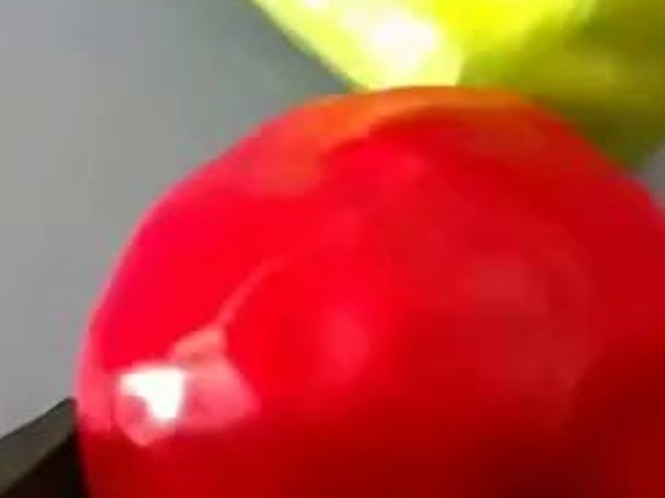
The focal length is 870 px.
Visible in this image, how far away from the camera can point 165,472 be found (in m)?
0.077

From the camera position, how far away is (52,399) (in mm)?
141

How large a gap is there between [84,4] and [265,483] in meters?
0.124

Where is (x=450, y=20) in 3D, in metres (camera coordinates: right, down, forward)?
(0.015, -0.029, 0.111)

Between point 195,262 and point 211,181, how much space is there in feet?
0.035

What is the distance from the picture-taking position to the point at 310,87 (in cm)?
15.4

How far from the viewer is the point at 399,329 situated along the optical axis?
0.072m

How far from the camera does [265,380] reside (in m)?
0.073

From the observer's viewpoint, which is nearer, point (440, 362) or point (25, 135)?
point (440, 362)

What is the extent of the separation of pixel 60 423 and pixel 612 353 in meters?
0.060

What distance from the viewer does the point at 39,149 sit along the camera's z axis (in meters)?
0.158

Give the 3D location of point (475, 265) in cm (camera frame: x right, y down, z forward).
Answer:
(1.2, 0.1, 7.4)

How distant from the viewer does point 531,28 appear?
107mm

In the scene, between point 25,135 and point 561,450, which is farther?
point 25,135

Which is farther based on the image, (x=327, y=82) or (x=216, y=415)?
(x=327, y=82)

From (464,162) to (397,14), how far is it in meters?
0.043

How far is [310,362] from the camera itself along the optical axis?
0.238ft

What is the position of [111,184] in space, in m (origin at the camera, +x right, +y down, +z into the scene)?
(-0.039, -0.011, 0.153)

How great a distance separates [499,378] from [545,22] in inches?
2.09

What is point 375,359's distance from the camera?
0.072 m

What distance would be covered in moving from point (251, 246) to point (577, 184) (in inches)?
1.20
